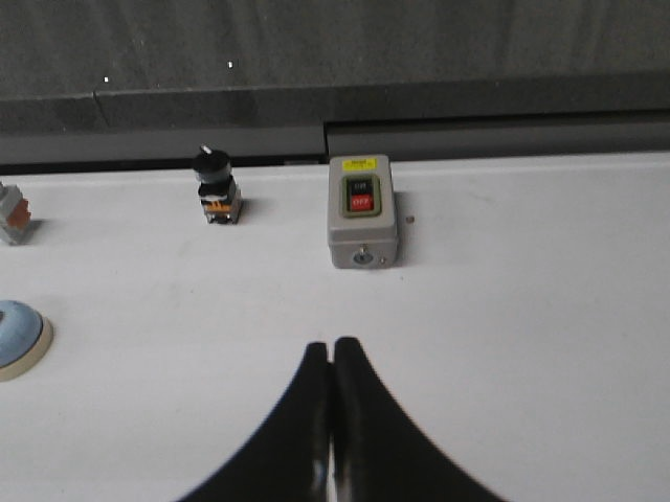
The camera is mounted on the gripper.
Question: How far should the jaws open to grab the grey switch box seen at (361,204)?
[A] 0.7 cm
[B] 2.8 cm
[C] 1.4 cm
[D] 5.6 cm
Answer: D

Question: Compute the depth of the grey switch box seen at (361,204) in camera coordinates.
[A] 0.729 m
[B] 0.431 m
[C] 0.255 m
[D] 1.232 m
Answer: B

